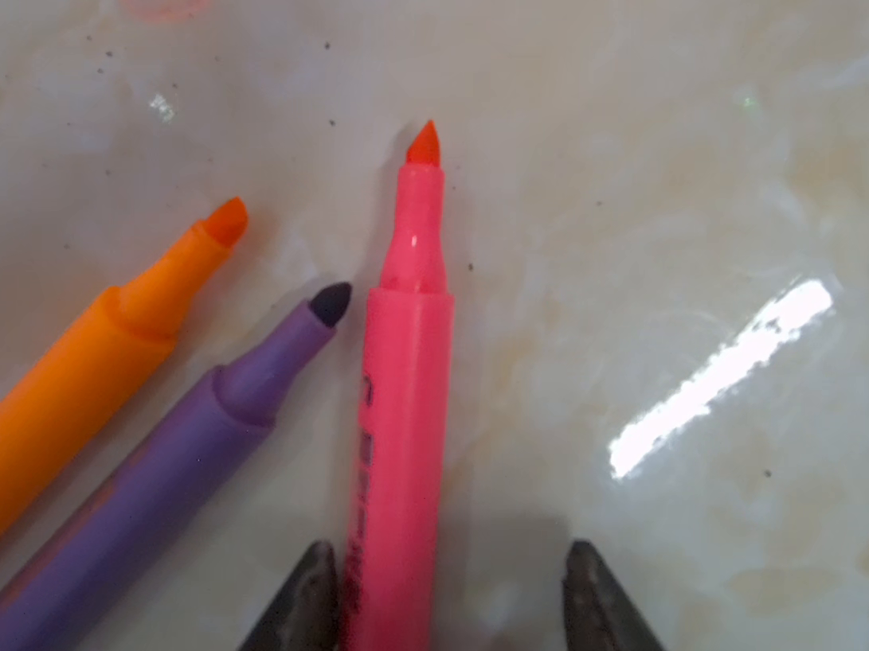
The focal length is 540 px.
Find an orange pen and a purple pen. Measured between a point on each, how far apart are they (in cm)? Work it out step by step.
Orange pen: pixel (107, 353), depth: about 8.9 cm
Purple pen: pixel (133, 516), depth: about 8.8 cm
Gap in the image plane: about 2.5 cm
Depth gap = 8.9 - 8.8 = 0.1 cm
Straight-line distance = sqrt(gap in the image plane^2 + depth gap^2) = sqrt(2.5^2 + 0.1^2) = 2.5 cm
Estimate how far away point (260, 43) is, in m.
0.100
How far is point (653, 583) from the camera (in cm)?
9.7
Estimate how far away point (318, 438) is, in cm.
9.9
